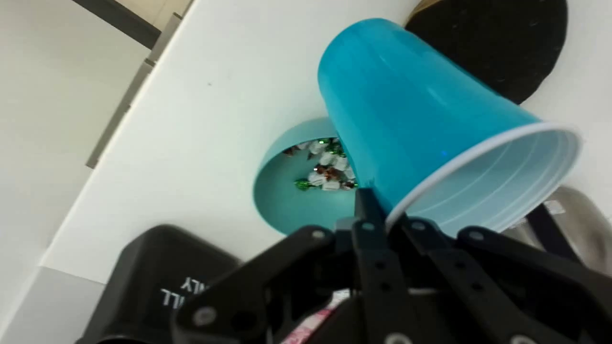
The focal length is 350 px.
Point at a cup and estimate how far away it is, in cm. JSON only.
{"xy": [406, 104], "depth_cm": 15.0}
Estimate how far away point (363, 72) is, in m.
0.176
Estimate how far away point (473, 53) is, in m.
0.324
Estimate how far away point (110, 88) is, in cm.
94.7
